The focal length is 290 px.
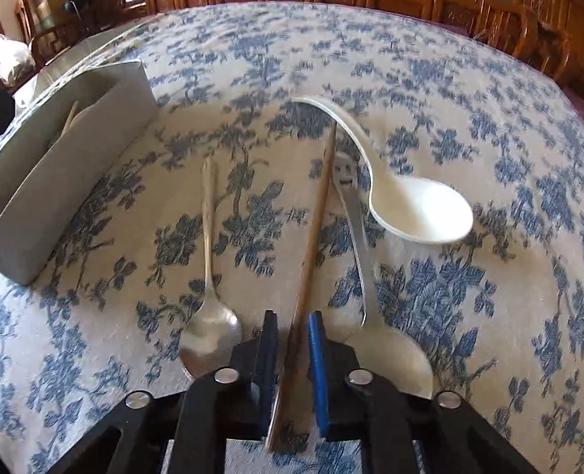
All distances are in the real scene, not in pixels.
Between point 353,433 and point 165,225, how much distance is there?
0.15 meters

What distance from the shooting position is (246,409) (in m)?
0.07

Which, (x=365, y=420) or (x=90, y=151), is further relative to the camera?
(x=90, y=151)

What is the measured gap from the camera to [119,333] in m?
0.13

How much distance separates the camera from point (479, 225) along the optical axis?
15.6 centimetres

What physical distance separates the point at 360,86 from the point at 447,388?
0.26 meters

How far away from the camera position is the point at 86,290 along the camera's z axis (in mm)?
140

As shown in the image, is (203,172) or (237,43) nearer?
(203,172)

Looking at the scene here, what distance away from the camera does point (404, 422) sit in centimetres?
5.4

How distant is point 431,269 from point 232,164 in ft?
0.46

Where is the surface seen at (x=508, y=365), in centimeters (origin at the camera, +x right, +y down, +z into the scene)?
(11.4, 6.6, 10.9)

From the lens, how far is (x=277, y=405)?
10.9 centimetres

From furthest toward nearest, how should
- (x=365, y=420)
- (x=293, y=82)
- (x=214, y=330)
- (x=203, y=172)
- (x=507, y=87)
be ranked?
1. (x=507, y=87)
2. (x=293, y=82)
3. (x=203, y=172)
4. (x=214, y=330)
5. (x=365, y=420)

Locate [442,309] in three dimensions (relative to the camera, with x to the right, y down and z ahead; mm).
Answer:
(77, 36, 129)

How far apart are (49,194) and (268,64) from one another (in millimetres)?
249

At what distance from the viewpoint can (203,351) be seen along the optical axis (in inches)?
4.61

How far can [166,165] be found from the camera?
0.629ft

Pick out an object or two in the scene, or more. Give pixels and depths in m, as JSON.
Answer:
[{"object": "metal spoon", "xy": [210, 332], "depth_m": 0.124}, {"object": "brown chopstick", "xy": [318, 220], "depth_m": 0.160}, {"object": "white ladle-shaped spoon", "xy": [417, 211], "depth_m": 0.145}]
